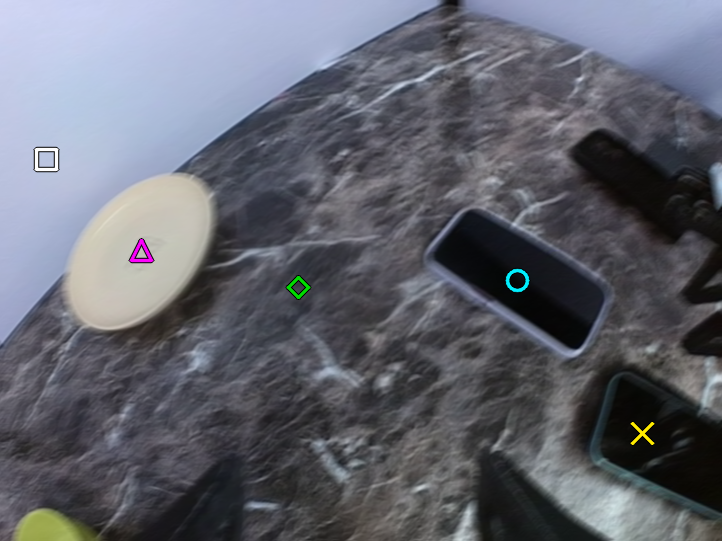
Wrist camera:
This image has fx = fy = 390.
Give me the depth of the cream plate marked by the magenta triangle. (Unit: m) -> About 0.386 meters from the camera.
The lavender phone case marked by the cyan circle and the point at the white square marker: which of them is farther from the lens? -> The point at the white square marker, I'd say.
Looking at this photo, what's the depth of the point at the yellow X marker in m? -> Around 0.201 meters.
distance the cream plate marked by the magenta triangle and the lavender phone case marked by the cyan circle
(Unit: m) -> Around 0.379 meters, point to point.
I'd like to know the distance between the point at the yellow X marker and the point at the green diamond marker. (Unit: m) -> Close to 0.299 meters.
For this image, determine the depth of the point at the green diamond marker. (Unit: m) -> 0.334 meters or so.
